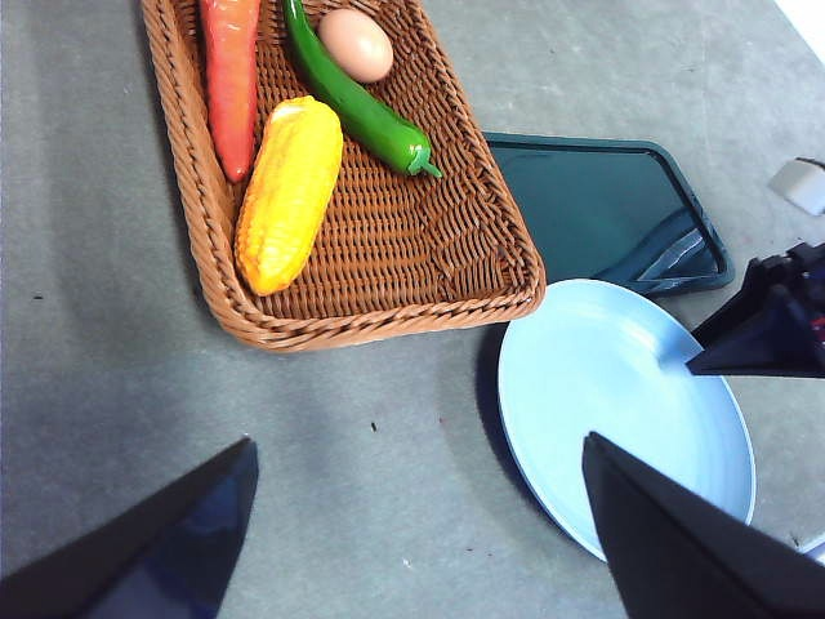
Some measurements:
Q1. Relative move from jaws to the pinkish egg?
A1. Left 49 millimeters, then up 103 millimeters, then forward 353 millimeters

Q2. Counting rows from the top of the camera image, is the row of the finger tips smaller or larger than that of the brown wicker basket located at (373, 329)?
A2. Larger

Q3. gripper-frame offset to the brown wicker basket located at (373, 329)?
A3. Left 25 millimeters, then down 40 millimeters, then forward 165 millimeters

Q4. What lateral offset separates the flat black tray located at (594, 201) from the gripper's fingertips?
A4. Right 151 millimeters

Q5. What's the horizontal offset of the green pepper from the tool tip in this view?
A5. Left 43 millimeters

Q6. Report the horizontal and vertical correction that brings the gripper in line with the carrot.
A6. Left 115 millimeters, then up 79 millimeters

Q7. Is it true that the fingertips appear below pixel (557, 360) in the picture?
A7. Yes

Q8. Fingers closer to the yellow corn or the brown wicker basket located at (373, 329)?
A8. The brown wicker basket

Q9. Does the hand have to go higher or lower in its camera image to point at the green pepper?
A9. Up

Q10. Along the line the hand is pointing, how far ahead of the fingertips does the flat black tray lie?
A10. 411 millimeters

